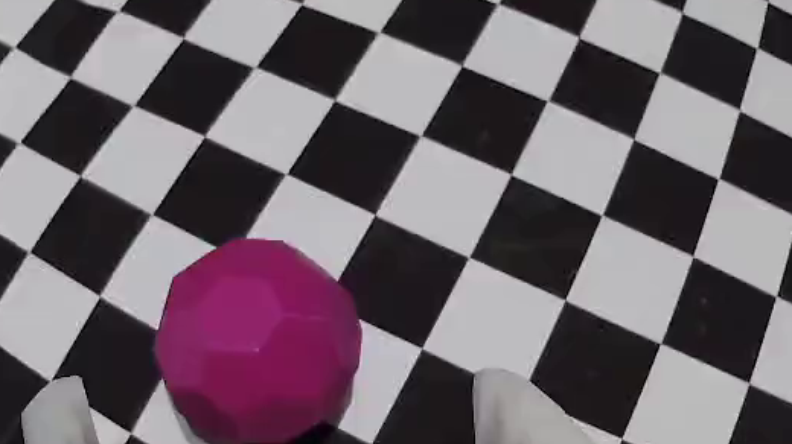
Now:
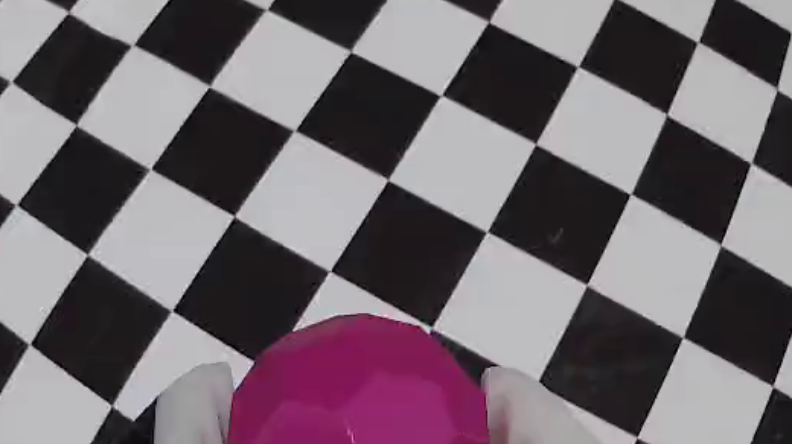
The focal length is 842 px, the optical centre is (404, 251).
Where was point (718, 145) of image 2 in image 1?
[627, 59]
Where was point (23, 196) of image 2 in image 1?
[25, 136]
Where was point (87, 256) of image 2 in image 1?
[80, 177]
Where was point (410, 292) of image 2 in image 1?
[355, 187]
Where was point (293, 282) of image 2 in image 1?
[254, 184]
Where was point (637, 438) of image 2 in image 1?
[565, 301]
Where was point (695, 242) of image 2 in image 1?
[609, 137]
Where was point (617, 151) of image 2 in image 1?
[535, 67]
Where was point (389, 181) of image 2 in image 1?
[335, 101]
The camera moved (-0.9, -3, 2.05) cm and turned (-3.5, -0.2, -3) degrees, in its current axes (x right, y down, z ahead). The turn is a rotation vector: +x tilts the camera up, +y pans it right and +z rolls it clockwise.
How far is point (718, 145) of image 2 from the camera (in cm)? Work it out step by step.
In image 1: (627, 59)
Lens distortion: too large to triangulate
Estimated depth ≈ 15.4 cm
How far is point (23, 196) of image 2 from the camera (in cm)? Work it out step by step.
In image 1: (25, 136)
Lens distortion: too large to triangulate
Estimated depth ≈ 14.7 cm
